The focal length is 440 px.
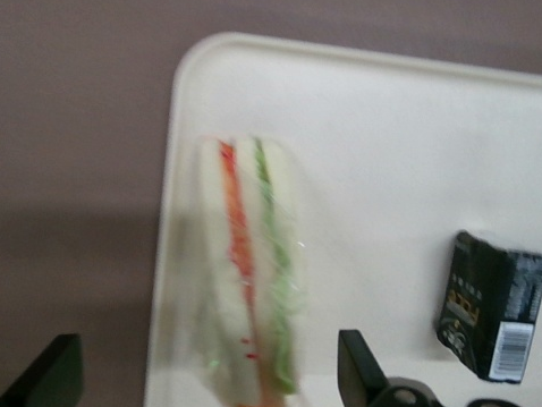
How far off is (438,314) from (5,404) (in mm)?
253

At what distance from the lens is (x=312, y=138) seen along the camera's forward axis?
0.874ft

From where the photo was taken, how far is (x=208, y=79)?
25.6 cm

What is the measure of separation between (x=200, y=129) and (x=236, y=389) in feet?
0.472

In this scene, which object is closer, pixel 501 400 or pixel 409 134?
pixel 501 400

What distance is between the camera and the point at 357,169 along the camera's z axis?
10.68 inches

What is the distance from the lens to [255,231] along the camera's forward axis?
251mm

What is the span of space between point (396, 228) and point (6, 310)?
0.826 ft

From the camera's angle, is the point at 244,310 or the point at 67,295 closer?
the point at 244,310

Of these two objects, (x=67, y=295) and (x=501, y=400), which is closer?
(x=501, y=400)

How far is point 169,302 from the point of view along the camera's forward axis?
27.5 centimetres

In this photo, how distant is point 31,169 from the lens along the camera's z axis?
0.865 feet

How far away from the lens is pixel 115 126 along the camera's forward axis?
0.262 m

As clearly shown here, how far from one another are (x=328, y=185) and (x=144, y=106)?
12.1cm

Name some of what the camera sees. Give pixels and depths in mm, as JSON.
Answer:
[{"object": "tray", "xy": [411, 141], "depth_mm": 270}, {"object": "sandwich", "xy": [251, 277], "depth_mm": 213}]

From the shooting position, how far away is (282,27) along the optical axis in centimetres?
25.7

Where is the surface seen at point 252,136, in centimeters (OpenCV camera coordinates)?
(-1.1, -4.0, 26.4)

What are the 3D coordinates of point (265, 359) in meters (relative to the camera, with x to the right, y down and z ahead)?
(-0.002, 0.069, 0.196)
